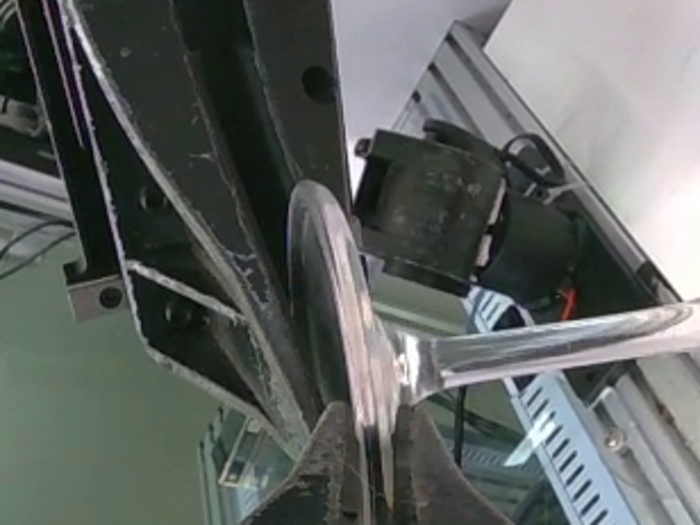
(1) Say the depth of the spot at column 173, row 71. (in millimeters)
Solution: 188 millimeters.
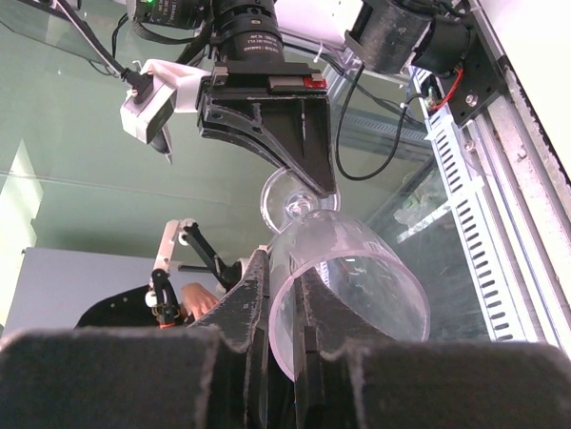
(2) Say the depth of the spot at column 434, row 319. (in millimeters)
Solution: 455 millimeters.
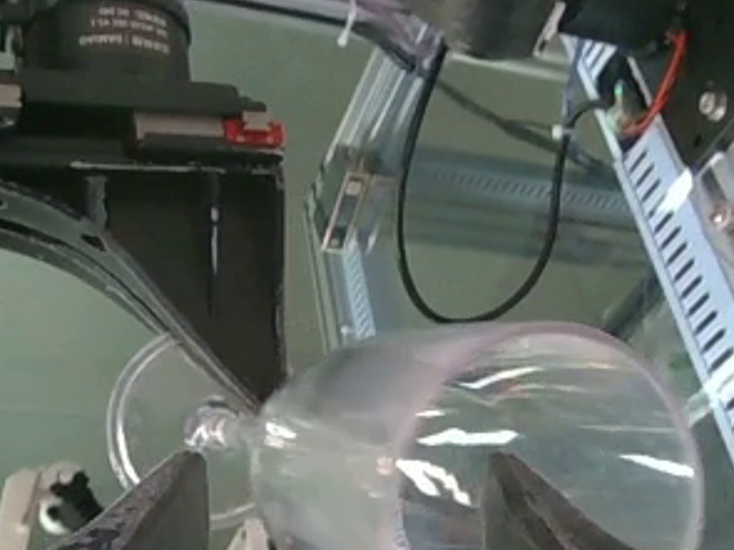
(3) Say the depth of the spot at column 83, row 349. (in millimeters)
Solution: 1525 millimeters.
